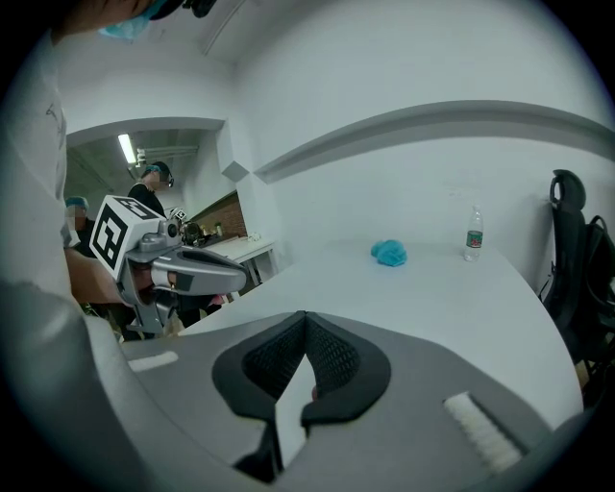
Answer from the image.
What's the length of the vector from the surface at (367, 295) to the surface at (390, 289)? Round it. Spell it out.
eight centimetres
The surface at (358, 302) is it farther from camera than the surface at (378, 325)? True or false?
true
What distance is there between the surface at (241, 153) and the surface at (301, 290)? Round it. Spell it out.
one hundred forty-six centimetres
